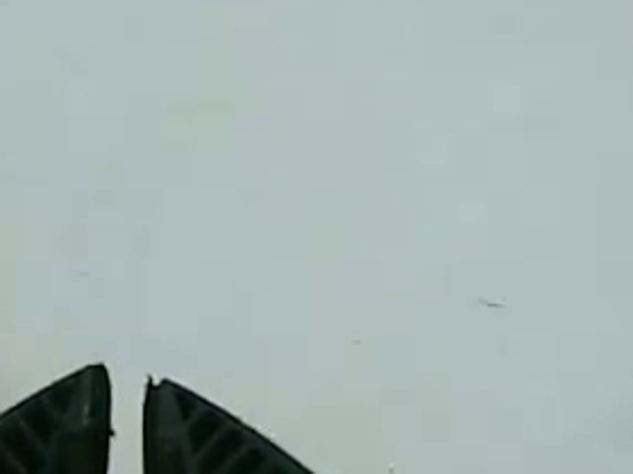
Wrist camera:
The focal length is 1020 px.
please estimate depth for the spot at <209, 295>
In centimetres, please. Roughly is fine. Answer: 20
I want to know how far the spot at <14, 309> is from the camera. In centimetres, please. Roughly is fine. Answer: 19
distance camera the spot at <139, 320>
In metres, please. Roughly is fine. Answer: 0.19
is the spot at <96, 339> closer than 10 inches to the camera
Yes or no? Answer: Yes
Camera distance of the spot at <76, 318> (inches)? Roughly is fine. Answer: 7
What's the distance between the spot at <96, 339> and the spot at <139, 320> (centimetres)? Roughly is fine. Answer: 1
